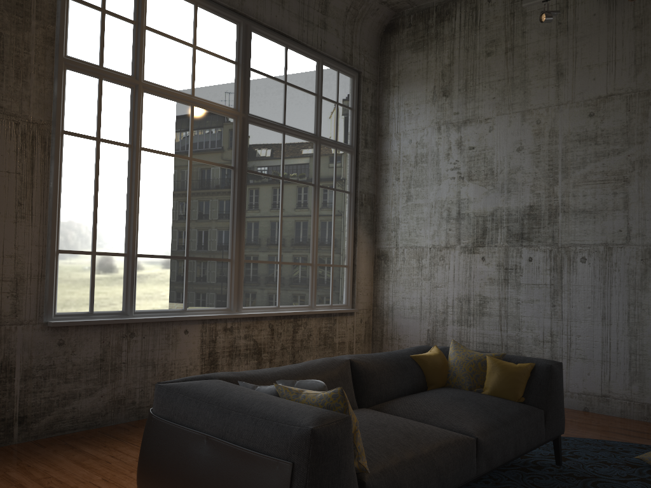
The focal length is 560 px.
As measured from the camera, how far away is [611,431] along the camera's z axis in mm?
5483

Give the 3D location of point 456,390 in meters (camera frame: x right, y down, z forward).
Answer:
(0.98, 0.95, 4.19)

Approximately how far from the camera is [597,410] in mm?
6216

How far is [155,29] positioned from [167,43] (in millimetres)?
172

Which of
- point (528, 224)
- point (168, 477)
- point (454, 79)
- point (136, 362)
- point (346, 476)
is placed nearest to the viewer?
point (346, 476)

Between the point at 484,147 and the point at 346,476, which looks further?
the point at 484,147

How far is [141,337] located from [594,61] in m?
5.74

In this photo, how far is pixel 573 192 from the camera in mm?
6464

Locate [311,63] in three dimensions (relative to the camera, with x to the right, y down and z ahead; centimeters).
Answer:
(-18, -258, 731)

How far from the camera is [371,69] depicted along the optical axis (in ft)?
26.9

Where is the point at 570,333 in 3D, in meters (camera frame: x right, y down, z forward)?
(2.80, 0.82, 6.43)

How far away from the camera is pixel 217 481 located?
2565 mm

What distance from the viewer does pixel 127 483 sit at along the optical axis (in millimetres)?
3762

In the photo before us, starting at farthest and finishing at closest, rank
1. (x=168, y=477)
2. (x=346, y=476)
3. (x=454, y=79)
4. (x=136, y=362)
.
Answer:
(x=454, y=79) → (x=136, y=362) → (x=168, y=477) → (x=346, y=476)

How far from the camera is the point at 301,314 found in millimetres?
6964

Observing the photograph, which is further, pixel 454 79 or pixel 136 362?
pixel 454 79

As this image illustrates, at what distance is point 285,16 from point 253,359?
13.5 ft

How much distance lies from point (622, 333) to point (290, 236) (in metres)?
3.92

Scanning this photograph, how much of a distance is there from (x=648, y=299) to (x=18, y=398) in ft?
20.0

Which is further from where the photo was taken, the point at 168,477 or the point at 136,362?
the point at 136,362

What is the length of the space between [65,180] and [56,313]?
3.79 feet

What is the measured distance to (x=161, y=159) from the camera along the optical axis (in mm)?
5627

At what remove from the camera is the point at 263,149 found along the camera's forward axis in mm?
6675
